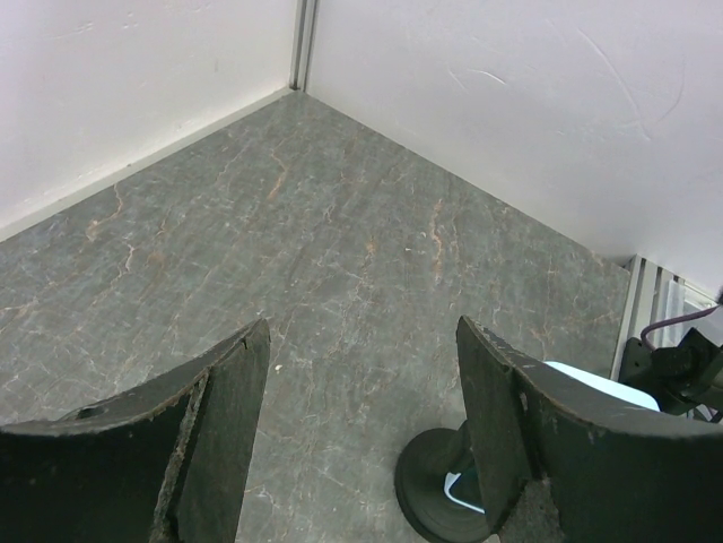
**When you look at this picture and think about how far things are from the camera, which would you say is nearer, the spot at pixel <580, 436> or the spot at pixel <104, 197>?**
The spot at pixel <580, 436>

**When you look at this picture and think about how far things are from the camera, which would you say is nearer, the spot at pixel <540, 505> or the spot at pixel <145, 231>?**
The spot at pixel <540, 505>

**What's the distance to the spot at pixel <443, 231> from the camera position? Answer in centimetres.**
70.2 centimetres

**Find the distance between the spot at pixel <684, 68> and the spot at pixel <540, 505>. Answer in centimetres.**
72.5 centimetres

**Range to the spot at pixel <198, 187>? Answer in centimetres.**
64.0 centimetres

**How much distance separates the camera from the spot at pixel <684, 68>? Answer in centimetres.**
59.5 centimetres

